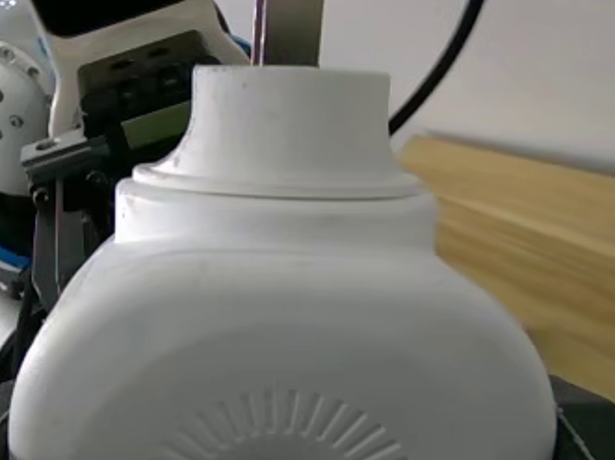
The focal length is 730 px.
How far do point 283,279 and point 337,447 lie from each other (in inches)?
0.72

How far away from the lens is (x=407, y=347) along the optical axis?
0.072m

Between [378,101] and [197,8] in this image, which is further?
[197,8]

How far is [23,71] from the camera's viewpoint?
0.893 ft

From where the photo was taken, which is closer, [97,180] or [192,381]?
[192,381]

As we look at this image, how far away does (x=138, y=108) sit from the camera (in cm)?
18.8

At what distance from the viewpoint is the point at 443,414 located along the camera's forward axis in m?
0.074

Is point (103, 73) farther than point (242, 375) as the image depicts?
Yes

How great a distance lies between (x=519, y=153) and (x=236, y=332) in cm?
57.7

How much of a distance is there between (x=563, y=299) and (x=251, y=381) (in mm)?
448

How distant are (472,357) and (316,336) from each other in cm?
1.6

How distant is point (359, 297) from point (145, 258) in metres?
0.021

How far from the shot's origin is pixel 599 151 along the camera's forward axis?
1.747 feet

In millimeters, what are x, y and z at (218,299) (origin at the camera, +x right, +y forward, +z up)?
(-9, 70, -7)

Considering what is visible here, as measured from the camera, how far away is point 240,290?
70 mm

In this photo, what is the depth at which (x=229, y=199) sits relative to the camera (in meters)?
0.073

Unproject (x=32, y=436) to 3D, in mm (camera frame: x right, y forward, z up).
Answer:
(-27, 68, -20)

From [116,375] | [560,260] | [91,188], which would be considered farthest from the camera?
[560,260]

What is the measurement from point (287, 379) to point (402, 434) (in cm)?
1.3

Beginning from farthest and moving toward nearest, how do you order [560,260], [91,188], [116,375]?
[560,260]
[91,188]
[116,375]

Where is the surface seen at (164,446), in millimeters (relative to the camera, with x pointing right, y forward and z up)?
(-14, 70, -22)

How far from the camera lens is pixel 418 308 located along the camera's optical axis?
0.072 meters

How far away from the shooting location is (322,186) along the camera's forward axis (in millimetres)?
75
